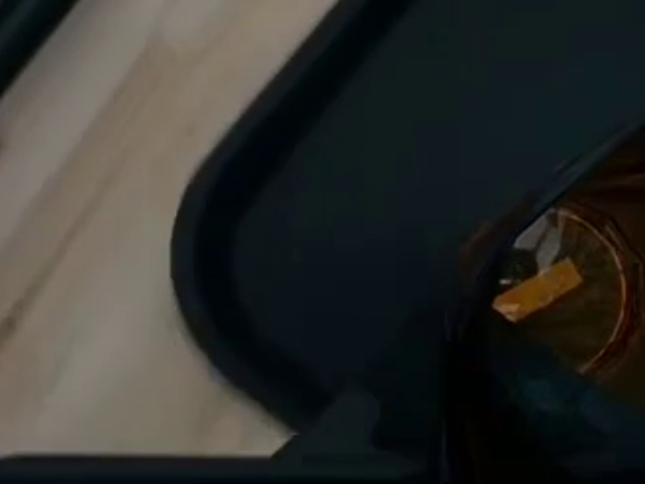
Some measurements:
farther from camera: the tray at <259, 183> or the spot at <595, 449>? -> The tray at <259, 183>.
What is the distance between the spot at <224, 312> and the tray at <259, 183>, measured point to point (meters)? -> 0.056m.
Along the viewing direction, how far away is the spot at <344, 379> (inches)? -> 10.4in.
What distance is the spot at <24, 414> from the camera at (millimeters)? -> 271mm.
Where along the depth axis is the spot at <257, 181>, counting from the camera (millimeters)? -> 274mm.
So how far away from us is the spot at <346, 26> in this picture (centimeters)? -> 26.3cm.
